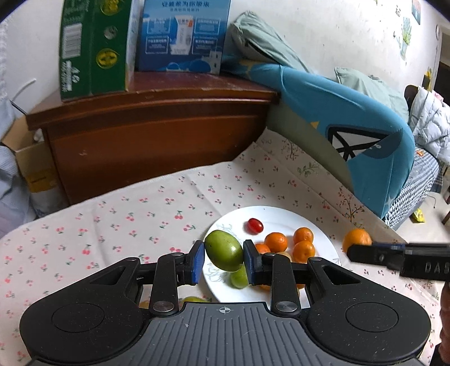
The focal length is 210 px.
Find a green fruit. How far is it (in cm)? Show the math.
Pixel: (224, 250)
Opposite edges: (208, 234), (240, 266)
Size in the image = √((240 − 208)² + (266 − 234)²) = 45 px
Physical size ≈ 3.2 cm
Depth = focal length × physical size ÷ size in the image = 210 × 3.2 ÷ 45 = 14.9 cm
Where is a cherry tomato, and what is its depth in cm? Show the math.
Pixel: (255, 226)
Opposite edges: (248, 220), (260, 232)
Size in the image = √((260 − 248)² + (232 − 220)²) = 17 px
Physical size ≈ 2.6 cm
Depth = focal length × physical size ÷ size in the image = 210 × 2.6 ÷ 17 = 32.1 cm
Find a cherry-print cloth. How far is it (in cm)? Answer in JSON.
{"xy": [150, 219], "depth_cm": 30.5}
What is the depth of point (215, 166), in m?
0.428
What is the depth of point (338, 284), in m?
0.076
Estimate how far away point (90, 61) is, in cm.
21.3
